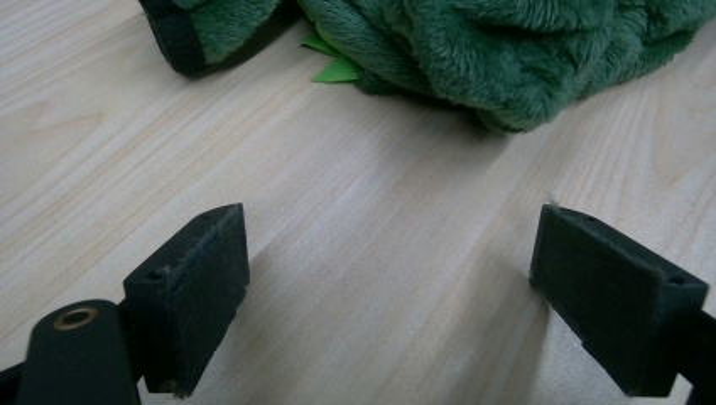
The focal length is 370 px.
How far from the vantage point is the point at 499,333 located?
0.316 feet

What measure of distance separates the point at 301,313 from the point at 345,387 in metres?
0.02

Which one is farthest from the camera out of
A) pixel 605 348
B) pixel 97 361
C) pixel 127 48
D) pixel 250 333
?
pixel 127 48

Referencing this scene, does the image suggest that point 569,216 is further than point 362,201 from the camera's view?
No

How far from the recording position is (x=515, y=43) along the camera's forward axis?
101 mm

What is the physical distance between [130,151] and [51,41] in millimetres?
74

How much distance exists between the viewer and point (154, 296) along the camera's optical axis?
0.186 ft

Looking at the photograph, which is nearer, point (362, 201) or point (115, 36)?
point (362, 201)

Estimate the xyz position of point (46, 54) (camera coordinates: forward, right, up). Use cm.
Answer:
(14.6, -12.5, 5.9)

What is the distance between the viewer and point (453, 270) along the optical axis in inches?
4.10

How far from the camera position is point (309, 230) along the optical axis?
11.0cm

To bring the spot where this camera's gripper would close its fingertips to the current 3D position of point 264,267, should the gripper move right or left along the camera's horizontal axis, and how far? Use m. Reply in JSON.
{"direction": "left", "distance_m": 0.036}

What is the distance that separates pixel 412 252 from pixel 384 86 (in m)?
0.06

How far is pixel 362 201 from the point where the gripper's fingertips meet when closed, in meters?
0.01

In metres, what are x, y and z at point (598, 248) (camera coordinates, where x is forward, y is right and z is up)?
(0.068, 0.045, -0.009)

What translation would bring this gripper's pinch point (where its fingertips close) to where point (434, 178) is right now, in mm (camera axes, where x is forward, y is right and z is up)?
(5, 15, 15)

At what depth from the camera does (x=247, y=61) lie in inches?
5.68

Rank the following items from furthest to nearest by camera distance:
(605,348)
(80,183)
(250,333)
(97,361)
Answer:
(80,183)
(250,333)
(605,348)
(97,361)

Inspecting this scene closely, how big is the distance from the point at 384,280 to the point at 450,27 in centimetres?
7.0

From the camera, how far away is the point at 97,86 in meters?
0.14

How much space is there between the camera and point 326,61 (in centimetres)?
14.4

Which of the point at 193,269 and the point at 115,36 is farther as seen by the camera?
the point at 115,36

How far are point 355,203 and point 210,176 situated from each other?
0.05m

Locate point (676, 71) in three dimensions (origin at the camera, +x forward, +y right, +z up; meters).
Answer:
(0.142, 0.124, 0.051)

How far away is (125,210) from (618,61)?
168 mm

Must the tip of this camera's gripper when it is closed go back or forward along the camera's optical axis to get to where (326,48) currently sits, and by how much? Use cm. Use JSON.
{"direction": "forward", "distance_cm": 3.2}

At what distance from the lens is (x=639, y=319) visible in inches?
2.35
